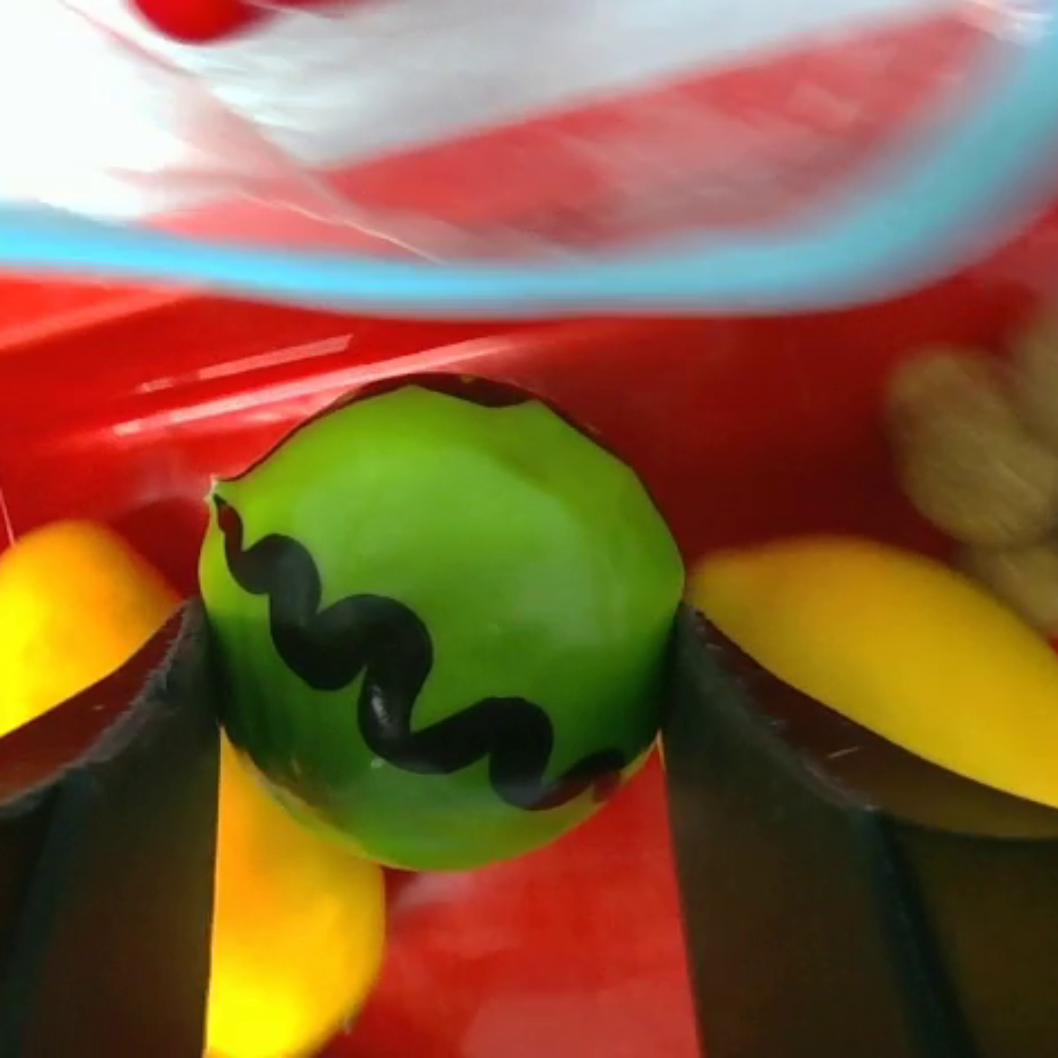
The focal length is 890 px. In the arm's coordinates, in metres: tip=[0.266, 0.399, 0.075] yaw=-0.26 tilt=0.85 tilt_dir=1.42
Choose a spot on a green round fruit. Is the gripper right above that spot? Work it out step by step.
Green round fruit: at (442, 620)
Where the gripper would land: (449, 611)
Offset right in the picture ≈ 0.005 m
Offset up in the picture ≈ 0.005 m
Picture right, in the arm's axes = (cos(yaw), sin(yaw)) = (cos(-0.26), sin(-0.26)) = (0.966, -0.257)
Picture up, in the arm's axes = (-sin(yaw), cos(yaw)) = (0.257, 0.966)
Move = offset right * picture right + offset up * picture up = 0.005 * (0.966, -0.257) + 0.005 * (0.257, 0.966) = (0.006, 0.004) m
Target = tip + move = (0.266, 0.399) + (0.006, 0.004) = (0.272, 0.403) m
Distance to move = sqrt(0.006^2 + 0.004^2) = 0.007 m
Lined up (within 0.02 m)? 0.007 < 0.02, so yes
